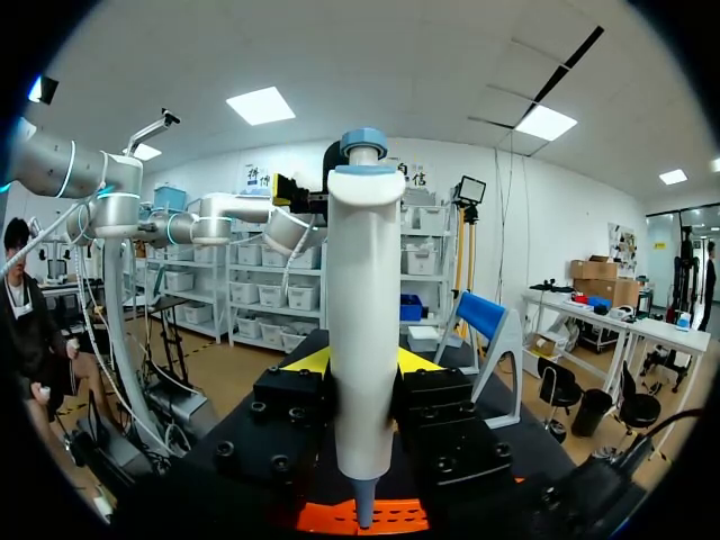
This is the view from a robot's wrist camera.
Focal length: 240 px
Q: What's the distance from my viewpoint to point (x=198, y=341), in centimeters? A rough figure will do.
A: 228 cm.
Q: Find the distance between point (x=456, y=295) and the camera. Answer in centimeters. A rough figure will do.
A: 198 cm.
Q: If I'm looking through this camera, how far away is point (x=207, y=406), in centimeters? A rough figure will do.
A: 89 cm.
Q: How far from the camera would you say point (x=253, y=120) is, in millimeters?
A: 2143 mm.
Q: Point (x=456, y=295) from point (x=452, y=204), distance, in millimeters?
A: 860 mm.
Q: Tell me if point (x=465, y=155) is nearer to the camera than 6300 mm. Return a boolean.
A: True
